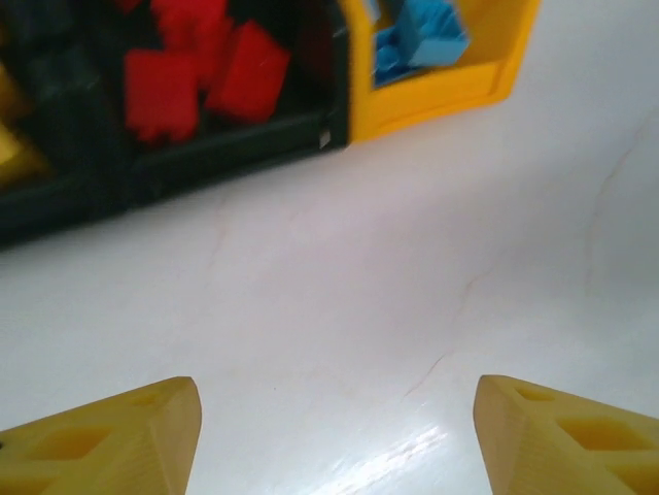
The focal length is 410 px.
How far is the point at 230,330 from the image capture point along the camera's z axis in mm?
228

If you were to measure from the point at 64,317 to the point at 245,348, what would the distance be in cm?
9.4

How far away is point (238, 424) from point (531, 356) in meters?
0.201

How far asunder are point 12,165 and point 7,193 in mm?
12

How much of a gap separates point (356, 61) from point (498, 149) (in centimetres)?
14.9

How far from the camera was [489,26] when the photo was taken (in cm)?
25.0

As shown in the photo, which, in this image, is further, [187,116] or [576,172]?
[576,172]

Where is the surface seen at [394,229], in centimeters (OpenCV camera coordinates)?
(4.2, -1.1, 26.4)

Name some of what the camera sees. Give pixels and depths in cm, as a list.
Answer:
- yellow bin (485, 76): 24.9 cm
- containers (206, 155): 19.6 cm

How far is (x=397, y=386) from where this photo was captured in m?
0.251

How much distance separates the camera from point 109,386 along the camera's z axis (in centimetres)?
20.9

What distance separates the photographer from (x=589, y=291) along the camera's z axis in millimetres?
301

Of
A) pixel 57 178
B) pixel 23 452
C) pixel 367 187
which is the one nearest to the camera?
pixel 23 452

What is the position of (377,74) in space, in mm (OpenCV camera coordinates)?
(29, -106, 248)

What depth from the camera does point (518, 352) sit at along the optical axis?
10.92 inches

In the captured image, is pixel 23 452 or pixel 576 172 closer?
pixel 23 452

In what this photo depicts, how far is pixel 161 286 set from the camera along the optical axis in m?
0.222

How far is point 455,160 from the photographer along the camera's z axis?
0.283 m
